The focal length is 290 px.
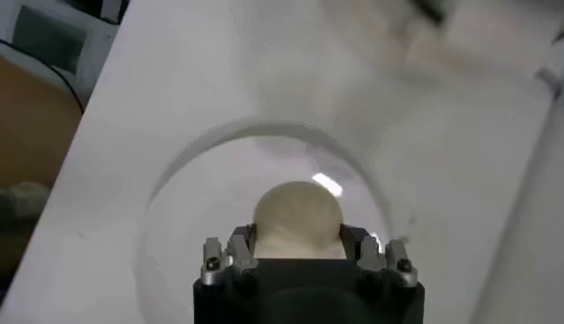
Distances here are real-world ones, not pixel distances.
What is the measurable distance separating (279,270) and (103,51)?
89.7 centimetres

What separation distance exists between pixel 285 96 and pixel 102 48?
728 mm

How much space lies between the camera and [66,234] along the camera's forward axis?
1.016 feet

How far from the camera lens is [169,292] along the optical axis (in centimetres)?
32.0

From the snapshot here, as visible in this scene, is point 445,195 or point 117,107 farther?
point 445,195

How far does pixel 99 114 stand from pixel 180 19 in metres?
0.135

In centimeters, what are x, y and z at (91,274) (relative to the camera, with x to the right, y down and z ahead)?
(-21.0, 11.8, 31.3)

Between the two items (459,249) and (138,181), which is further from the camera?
(459,249)

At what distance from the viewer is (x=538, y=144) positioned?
38.9cm

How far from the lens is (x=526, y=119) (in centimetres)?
38.5

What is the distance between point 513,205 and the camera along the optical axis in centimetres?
38.6

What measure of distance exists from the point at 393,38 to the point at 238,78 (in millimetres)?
195

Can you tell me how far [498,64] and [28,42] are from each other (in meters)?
1.060

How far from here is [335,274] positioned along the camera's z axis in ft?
0.499

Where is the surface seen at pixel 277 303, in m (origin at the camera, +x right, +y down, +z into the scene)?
(-0.004, 0.061, 0.130)

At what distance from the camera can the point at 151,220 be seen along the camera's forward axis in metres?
0.316

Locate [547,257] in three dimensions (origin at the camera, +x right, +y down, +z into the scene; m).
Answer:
(0.357, 0.125, 0.395)

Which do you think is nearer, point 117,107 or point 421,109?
point 117,107

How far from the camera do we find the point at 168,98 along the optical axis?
1.053ft

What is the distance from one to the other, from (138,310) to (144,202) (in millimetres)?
120

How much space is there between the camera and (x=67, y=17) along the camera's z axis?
778 mm
